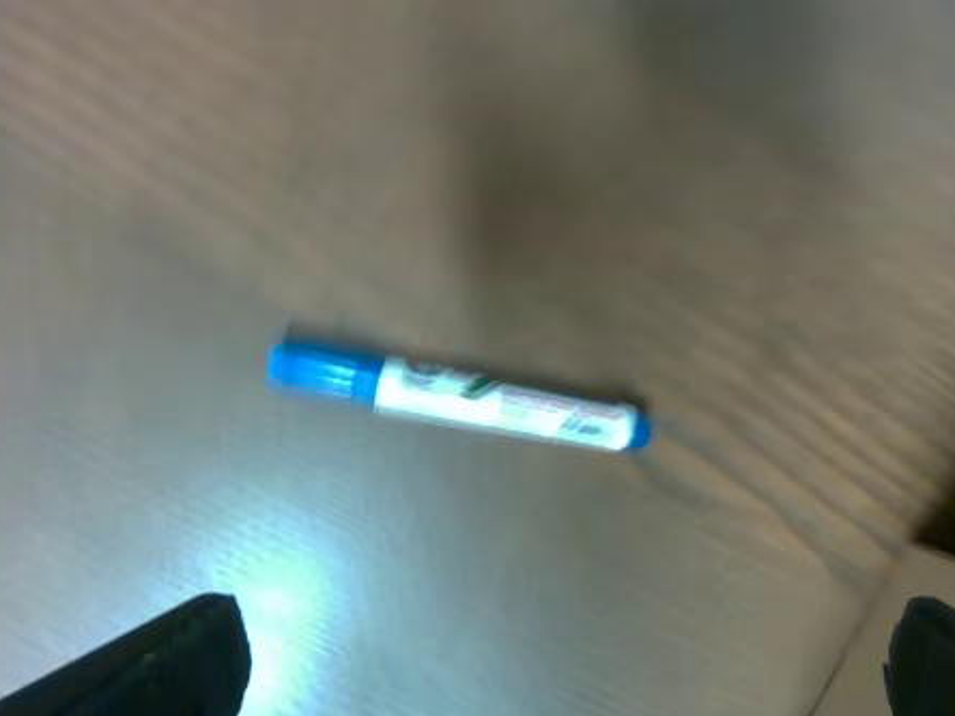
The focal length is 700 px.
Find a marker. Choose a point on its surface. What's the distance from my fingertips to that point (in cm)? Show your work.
Where the fingertips would meet: pixel (554, 635), depth ≈ 9.5 cm
Marker: pixel (439, 394), depth ≈ 25.4 cm
Forward = object depth − fingertip depth = 25.4 − 9.5 = 15.9 cm
Right of the fingertips ≈ -4.3 cm
Down from the fingertips ≈ -3.2 cm
Straight-line distance = √(forward² + right² + down²) = √(15.9² + (-4.3)² + (-3.2)²) = 16.8 cm
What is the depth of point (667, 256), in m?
0.276
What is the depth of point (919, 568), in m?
0.285
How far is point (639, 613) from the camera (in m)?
0.281
